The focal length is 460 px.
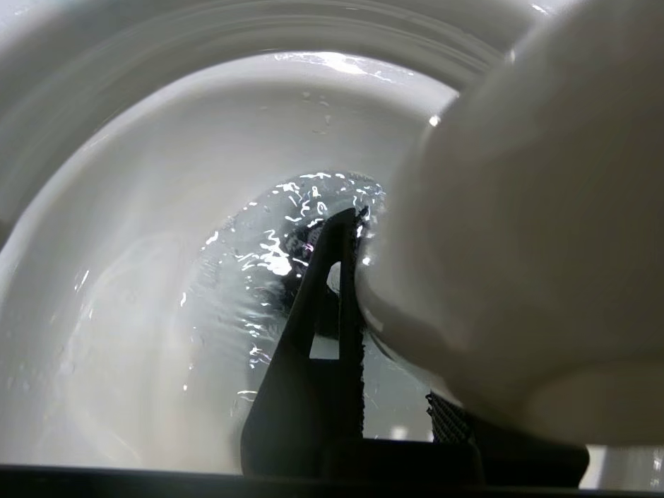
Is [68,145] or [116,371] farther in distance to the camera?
[116,371]

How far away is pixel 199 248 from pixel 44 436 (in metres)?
0.12

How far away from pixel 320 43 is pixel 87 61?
88 mm

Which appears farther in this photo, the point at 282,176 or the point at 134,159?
the point at 282,176

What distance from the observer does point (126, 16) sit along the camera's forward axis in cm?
15.8

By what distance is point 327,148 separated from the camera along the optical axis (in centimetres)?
25.2

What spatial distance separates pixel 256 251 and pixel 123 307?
0.263 feet

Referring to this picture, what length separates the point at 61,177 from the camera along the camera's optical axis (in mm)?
198

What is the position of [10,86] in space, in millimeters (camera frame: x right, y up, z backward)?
(-106, 54, -152)

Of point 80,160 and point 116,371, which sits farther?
point 116,371

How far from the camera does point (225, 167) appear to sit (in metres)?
0.25

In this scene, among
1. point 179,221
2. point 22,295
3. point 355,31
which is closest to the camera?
point 355,31

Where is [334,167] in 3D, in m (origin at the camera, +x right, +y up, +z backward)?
(0.002, 0.047, -0.261)

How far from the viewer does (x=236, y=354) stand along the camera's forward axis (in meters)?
0.29

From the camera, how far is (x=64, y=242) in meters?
0.21

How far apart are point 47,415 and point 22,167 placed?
5.05 inches

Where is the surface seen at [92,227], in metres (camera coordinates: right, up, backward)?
(-0.116, 0.010, -0.223)

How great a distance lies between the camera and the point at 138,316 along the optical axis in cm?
26.1

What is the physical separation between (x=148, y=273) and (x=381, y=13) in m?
0.18

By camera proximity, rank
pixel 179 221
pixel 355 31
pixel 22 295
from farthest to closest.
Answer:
pixel 179 221 > pixel 22 295 > pixel 355 31

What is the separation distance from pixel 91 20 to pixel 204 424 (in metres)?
0.22

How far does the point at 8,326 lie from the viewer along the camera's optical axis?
0.20 m

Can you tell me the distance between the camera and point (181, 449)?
27.6 cm
